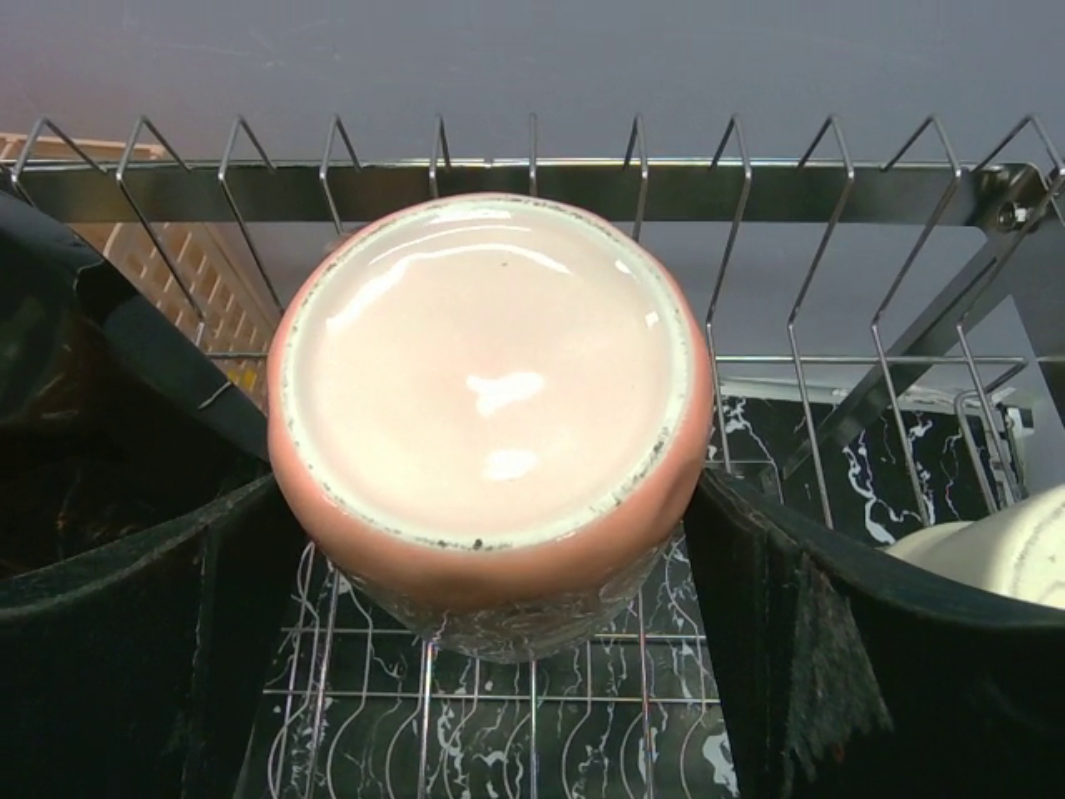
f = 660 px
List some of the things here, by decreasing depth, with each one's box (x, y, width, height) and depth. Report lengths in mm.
metal dish rack: [5, 117, 1060, 680]; 477 mm
beige plastic basket: [0, 133, 280, 276]; 443 mm

